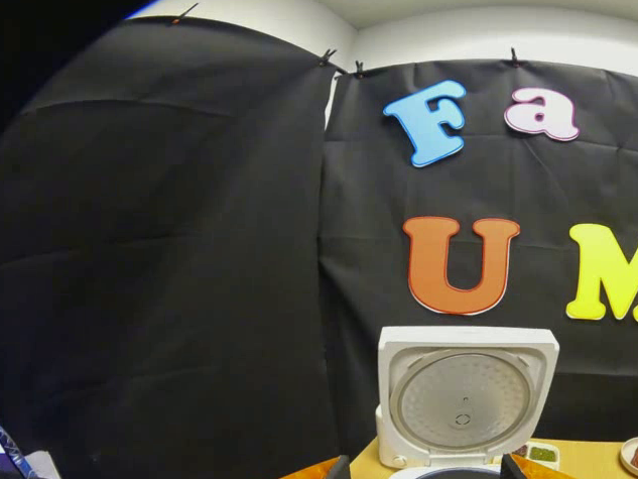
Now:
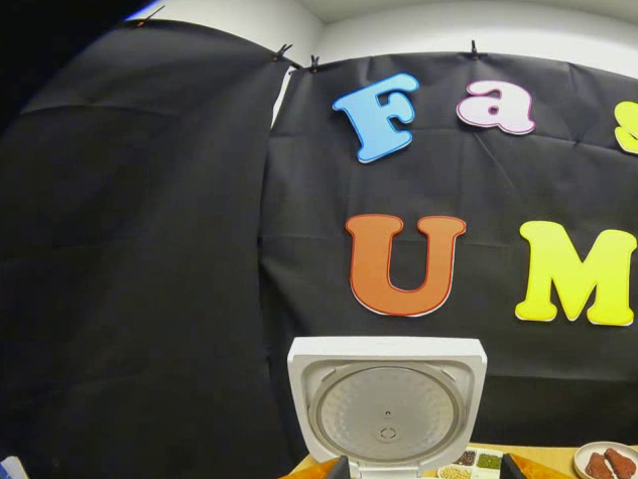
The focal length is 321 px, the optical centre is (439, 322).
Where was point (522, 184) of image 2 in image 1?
[570, 188]
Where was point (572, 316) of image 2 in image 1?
[620, 314]
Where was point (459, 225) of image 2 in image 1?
[512, 227]
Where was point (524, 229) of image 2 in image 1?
[573, 231]
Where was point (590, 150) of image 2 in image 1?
[631, 156]
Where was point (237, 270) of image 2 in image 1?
[296, 269]
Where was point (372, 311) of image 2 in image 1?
[430, 309]
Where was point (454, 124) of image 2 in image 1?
[502, 130]
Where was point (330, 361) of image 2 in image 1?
[419, 348]
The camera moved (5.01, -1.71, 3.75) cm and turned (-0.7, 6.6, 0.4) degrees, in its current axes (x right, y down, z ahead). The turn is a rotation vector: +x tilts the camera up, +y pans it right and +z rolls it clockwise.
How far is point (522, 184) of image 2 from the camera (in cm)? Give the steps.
Match in image 1: (570, 188)
Lens distortion: too large to triangulate
Depth by eye ≈ 75.8 cm
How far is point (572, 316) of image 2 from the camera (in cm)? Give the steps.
Match in image 1: (620, 314)
Lens distortion: too large to triangulate
Depth by eye ≈ 79.7 cm
